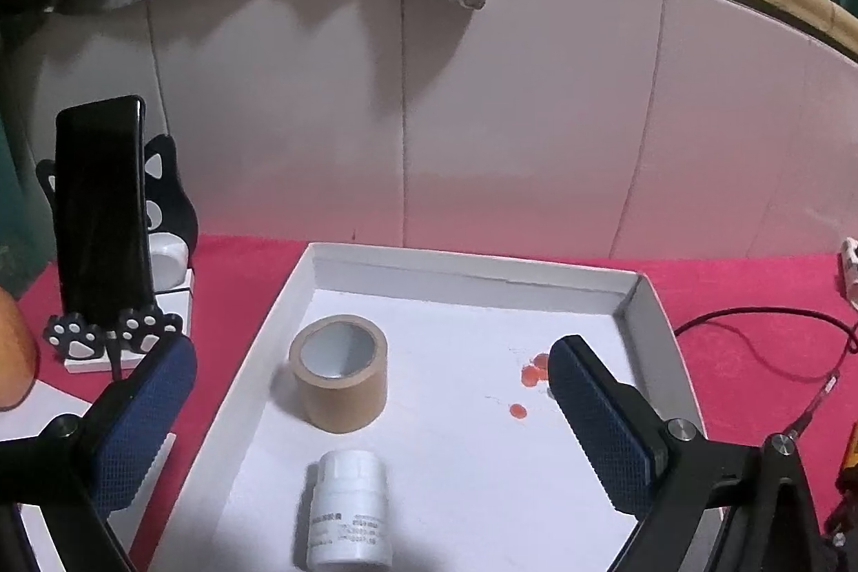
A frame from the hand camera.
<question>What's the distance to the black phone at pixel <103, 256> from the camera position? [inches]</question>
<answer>9.7 inches.</answer>
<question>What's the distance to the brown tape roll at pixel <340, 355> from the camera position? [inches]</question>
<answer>8.8 inches.</answer>
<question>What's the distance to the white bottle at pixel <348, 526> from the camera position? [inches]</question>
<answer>5.6 inches.</answer>
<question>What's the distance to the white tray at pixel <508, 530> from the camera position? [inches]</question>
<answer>6.5 inches.</answer>
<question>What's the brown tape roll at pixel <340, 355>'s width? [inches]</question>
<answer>Probably around 1.8 inches.</answer>
